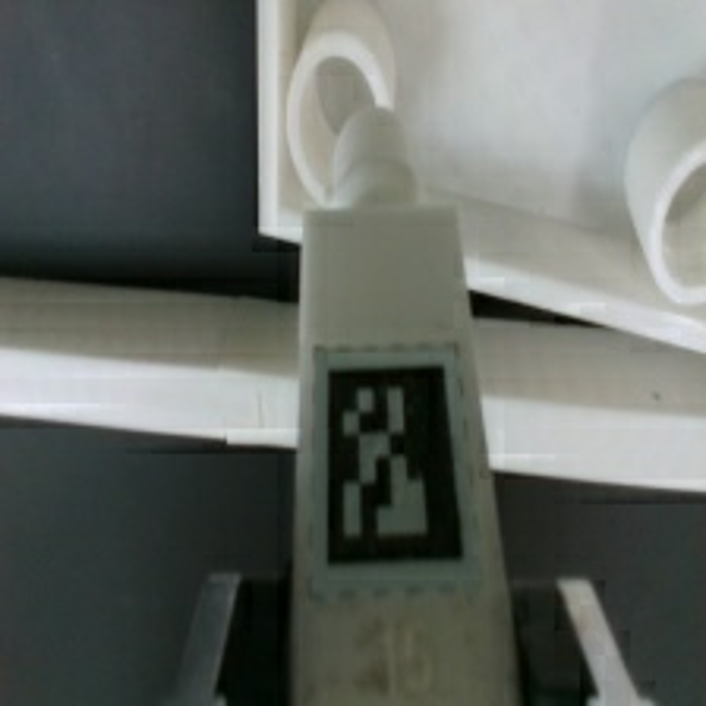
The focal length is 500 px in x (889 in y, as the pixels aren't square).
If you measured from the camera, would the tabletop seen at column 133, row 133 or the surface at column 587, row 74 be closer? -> The surface at column 587, row 74
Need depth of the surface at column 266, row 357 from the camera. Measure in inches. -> Approx. 8 inches
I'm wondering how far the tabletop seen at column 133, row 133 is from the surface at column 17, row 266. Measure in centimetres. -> Approx. 8 centimetres
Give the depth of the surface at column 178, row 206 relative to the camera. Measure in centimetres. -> Approx. 21 centimetres
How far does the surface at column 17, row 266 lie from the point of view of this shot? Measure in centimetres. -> Approx. 22 centimetres
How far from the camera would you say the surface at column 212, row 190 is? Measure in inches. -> Approx. 8 inches
